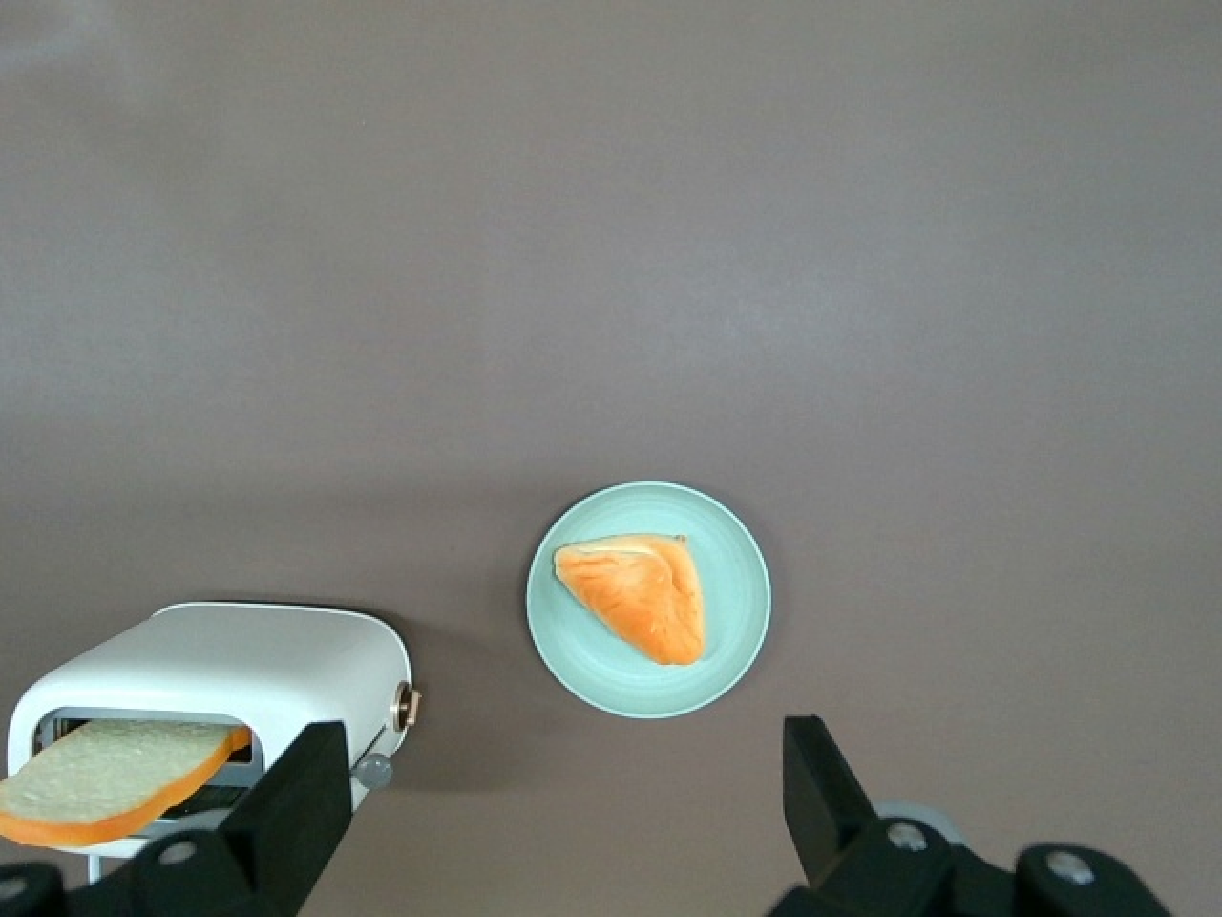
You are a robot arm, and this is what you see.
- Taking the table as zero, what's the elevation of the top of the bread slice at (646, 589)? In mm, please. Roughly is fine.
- The top of the bread slice at (646, 589) is 43 mm above the table.
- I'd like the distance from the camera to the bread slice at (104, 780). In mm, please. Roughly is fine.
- Seen from the camera, the bread slice at (104, 780) lies at a depth of 438 mm.
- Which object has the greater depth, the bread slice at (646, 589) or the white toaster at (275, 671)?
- Out of the bread slice at (646, 589) and the white toaster at (275, 671), the one further from the camera is the bread slice.
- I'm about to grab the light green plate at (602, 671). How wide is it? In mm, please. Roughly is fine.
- Measured across, the light green plate at (602, 671) comes to 201 mm.
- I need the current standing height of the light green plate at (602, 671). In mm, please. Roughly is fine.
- As it sits, the light green plate at (602, 671) is 16 mm tall.
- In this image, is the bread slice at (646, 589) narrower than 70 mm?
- no
